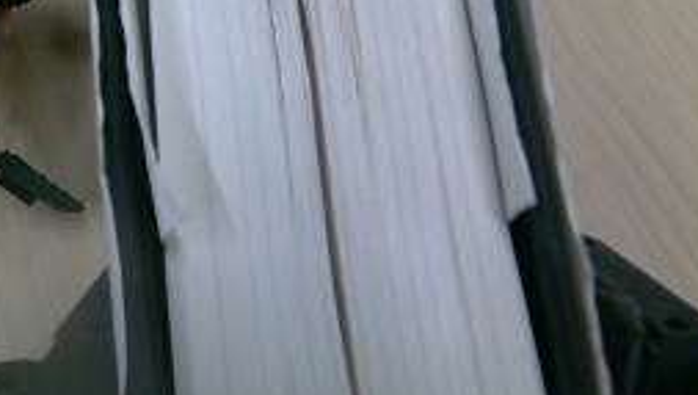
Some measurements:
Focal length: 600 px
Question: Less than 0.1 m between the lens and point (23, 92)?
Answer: No

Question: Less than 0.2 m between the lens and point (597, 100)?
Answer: No

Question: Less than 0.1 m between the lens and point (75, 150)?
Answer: No

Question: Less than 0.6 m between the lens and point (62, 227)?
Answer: Yes

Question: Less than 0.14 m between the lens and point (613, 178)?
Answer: No

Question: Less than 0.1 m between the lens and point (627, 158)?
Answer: No

